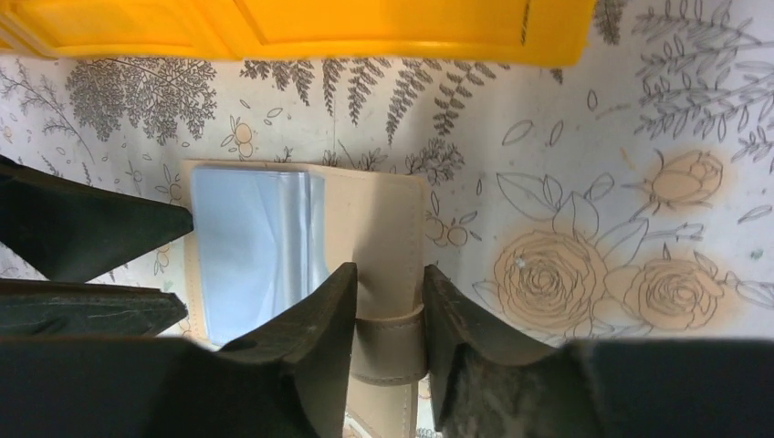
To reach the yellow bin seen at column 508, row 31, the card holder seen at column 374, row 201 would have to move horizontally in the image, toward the right.
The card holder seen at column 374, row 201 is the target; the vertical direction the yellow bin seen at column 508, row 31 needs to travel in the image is down.
